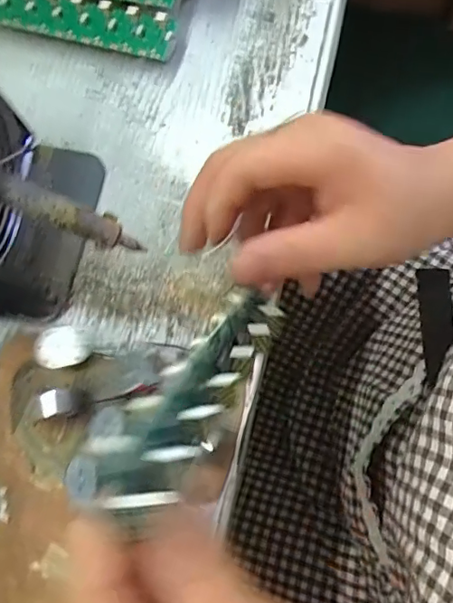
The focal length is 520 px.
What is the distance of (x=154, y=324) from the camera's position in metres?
0.296

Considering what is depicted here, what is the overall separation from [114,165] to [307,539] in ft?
1.095

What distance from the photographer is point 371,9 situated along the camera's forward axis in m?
1.125

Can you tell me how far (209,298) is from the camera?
0.297m

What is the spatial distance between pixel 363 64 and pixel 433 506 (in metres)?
1.302

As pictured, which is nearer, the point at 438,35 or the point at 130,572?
the point at 130,572

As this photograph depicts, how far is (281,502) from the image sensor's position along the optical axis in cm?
46.2

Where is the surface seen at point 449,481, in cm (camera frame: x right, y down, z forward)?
(9.7, 7.8, 23.0)

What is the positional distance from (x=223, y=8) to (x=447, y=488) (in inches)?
12.52

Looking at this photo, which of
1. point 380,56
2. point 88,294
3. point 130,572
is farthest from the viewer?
point 380,56

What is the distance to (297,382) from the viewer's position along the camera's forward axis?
0.487m

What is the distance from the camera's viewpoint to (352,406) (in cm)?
42.0

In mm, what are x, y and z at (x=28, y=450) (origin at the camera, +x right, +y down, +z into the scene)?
(-106, 80, 286)

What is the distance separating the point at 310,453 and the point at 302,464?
0.46 inches

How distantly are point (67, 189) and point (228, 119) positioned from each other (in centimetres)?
10.9

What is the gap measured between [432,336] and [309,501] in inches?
7.04

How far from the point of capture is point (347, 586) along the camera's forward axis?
0.416 metres

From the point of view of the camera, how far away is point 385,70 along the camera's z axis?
131.0 cm

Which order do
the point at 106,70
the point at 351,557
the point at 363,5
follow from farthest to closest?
the point at 363,5 > the point at 351,557 > the point at 106,70

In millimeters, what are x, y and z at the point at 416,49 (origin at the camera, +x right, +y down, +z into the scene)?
(457, -608, 1235)

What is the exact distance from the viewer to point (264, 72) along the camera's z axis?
0.330m

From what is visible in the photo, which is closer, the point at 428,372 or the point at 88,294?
the point at 88,294
